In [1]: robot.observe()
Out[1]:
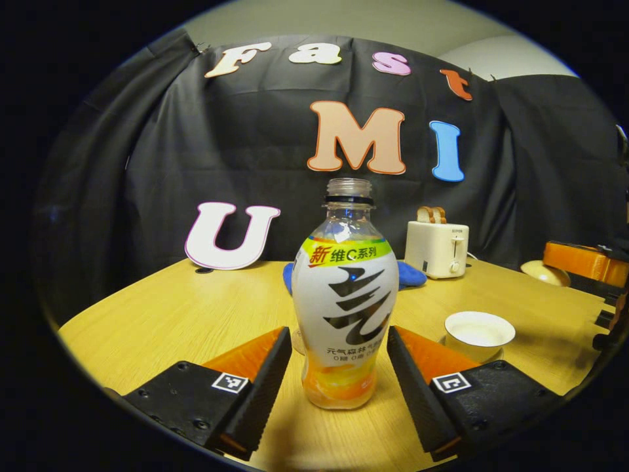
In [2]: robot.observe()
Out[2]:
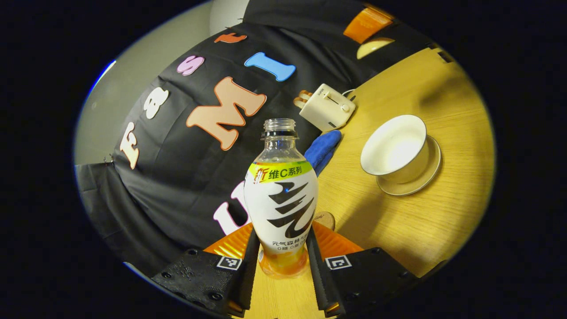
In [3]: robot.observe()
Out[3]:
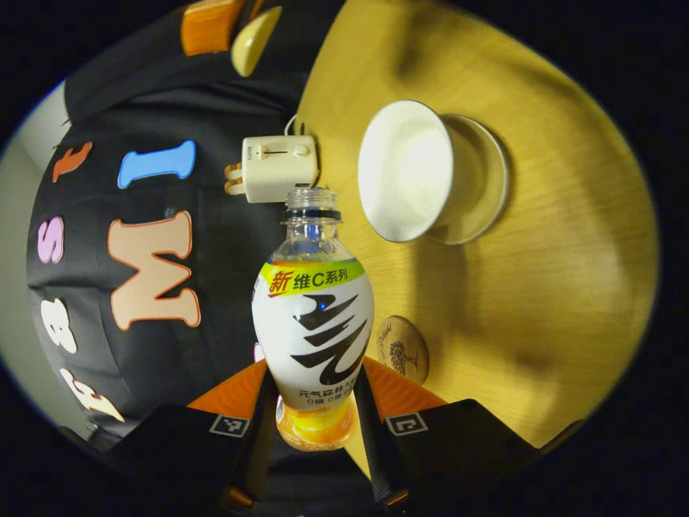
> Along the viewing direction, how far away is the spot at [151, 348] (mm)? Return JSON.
{"result_mm": 427}
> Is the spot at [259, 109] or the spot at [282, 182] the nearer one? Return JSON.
{"result": "spot at [282, 182]"}
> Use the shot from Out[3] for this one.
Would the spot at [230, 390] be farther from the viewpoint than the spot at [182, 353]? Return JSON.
{"result": false}
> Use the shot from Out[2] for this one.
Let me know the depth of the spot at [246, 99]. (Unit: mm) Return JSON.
{"result_mm": 611}
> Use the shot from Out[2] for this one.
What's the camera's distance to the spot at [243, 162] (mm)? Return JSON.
{"result_mm": 619}
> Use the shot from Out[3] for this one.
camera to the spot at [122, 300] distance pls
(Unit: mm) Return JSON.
{"result_mm": 410}
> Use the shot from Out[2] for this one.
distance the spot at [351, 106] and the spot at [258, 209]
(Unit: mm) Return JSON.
{"result_mm": 400}
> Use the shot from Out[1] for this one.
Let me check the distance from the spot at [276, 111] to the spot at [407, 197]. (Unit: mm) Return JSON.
{"result_mm": 573}
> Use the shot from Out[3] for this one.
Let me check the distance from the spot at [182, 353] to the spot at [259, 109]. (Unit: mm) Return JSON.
{"result_mm": 874}
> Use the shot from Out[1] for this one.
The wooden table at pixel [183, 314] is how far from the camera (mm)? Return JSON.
{"result_mm": 254}
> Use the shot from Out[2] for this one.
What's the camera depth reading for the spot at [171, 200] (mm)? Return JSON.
{"result_mm": 535}
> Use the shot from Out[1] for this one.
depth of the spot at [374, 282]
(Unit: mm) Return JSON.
{"result_mm": 93}
